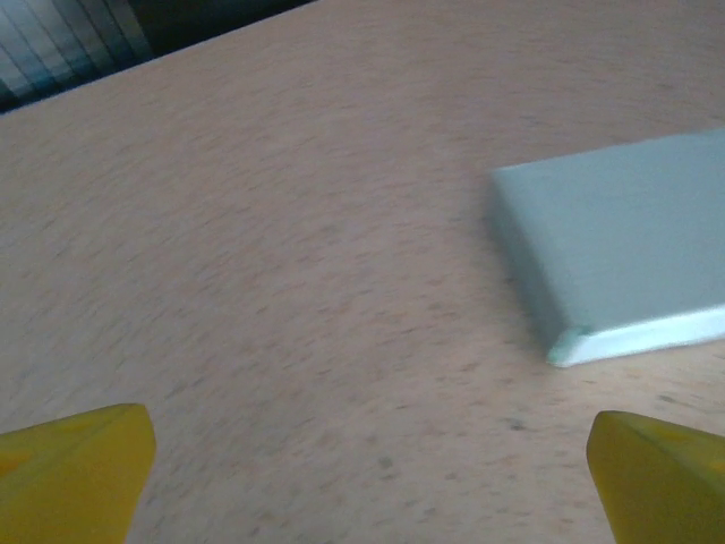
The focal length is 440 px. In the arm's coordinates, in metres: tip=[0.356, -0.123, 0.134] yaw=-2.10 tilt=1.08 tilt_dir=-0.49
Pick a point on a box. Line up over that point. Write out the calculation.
Box: at (624, 256)
Where the gripper would land: (388, 505)
Offset right in the image ≈ 0.113 m
Offset up in the image ≈ 0.096 m
Image right, in the arm's axes = (cos(yaw), sin(yaw)) = (cos(-2.10), sin(-2.10)) = (-0.505, -0.863)
Image up, in the arm's axes = (-sin(yaw), cos(yaw)) = (0.863, -0.505)
Move = offset right × image right + offset up × image up = 0.113 × (-0.505, -0.863) + 0.096 × (0.863, -0.505) = (0.026, -0.146) m
Goal = tip + move = (0.356, -0.123) + (0.026, -0.146) = (0.382, -0.269) m
Distance to move = √(0.026² + (-0.146)²) = 0.148 m
Lined up already (within 0.02 m)? 0.148 ≥ 0.02, so no
